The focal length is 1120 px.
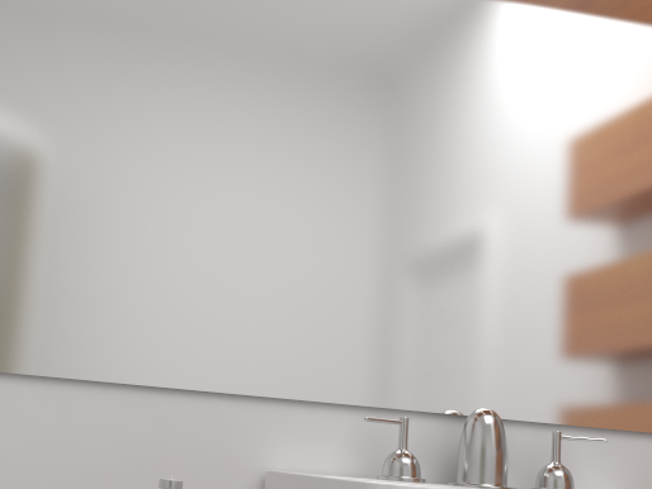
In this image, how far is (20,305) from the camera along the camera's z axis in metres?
1.77

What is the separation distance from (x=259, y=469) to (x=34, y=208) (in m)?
0.56

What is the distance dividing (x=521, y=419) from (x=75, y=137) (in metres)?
0.90

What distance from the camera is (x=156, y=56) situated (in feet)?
6.24

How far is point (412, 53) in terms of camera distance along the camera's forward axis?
2.03m

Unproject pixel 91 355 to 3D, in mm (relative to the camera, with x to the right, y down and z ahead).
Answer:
(-377, 179, 1787)

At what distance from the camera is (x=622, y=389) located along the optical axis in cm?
204

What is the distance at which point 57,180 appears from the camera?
5.97 feet

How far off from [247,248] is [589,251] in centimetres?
63

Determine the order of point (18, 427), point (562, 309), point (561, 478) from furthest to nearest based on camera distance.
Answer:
1. point (562, 309)
2. point (561, 478)
3. point (18, 427)

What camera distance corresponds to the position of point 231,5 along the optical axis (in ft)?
6.41

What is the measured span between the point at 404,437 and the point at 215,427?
1.01 ft

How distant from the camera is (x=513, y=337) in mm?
1996

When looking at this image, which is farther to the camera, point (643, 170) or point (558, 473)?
point (643, 170)

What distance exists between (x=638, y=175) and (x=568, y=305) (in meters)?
0.29

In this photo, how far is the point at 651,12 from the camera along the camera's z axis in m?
2.19

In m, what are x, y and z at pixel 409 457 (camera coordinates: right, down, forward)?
(0.13, 0.34, 1.82)

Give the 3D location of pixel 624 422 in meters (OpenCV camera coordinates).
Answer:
(0.53, 0.32, 2.03)

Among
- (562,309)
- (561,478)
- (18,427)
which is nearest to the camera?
(18,427)

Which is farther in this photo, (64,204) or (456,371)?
(456,371)

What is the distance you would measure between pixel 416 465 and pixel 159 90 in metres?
0.75

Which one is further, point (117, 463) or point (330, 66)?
point (330, 66)

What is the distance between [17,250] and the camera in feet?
5.85
